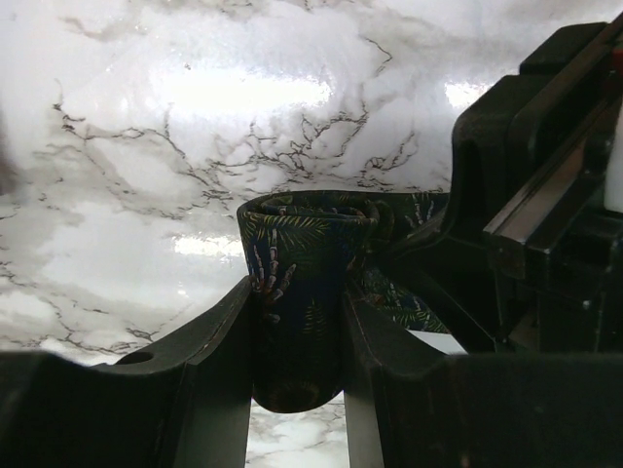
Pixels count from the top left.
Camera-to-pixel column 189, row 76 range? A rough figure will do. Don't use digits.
Eighteen centimetres.
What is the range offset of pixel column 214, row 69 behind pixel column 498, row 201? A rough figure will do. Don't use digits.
Ten centimetres.
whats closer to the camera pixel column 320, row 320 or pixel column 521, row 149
Pixel column 521, row 149.
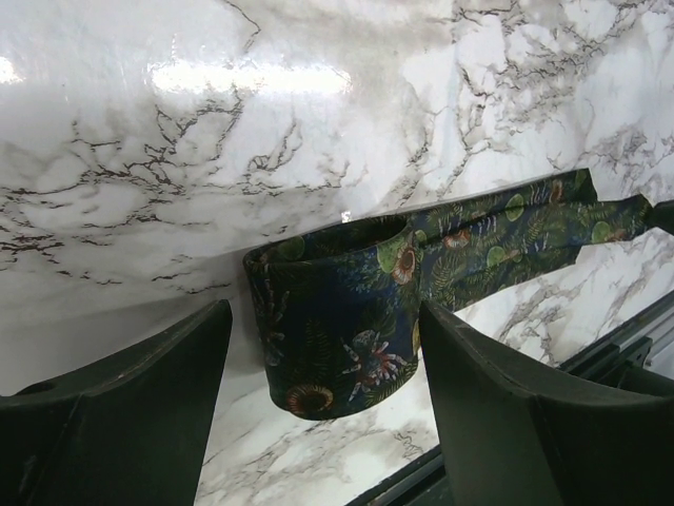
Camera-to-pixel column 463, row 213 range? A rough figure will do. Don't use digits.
Twenty-four centimetres.
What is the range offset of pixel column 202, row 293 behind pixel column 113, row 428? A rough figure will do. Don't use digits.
Eight centimetres.
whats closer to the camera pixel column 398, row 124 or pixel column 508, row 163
Pixel column 398, row 124.
